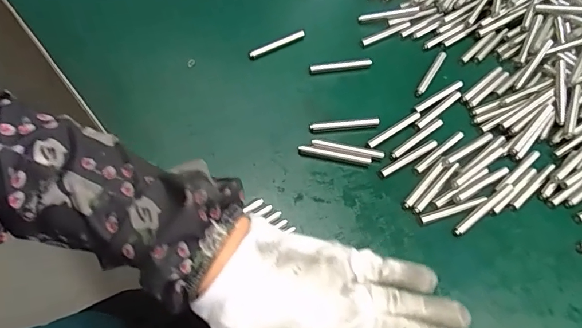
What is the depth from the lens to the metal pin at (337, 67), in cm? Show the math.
Edge pixels: (309, 70), (372, 62)
True span across the view: about 5.8 cm
Apparent span = sqrt((372 - 309)^2 + (70 - 62)^2) = 64 px
Focal length: about 440 px
Depth = focal length * true span / apparent span = 440 * 5.8 / 64 = 39.9 cm
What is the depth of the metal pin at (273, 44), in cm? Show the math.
Edge pixels: (248, 57), (304, 33)
True span across the view: about 5.7 cm
Apparent span = sqrt((304 - 248)^2 + (57 - 33)^2) = 61 px
Depth = focal length * true span / apparent span = 440 * 5.7 / 61 = 41.1 cm
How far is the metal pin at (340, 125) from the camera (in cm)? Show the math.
Edge pixels: (309, 128), (379, 121)
True span across the view: about 6.0 cm
Apparent span = sqrt((379 - 309)^2 + (128 - 121)^2) = 70 px
Depth = focal length * true span / apparent span = 440 * 6.0 / 70 = 37.7 cm
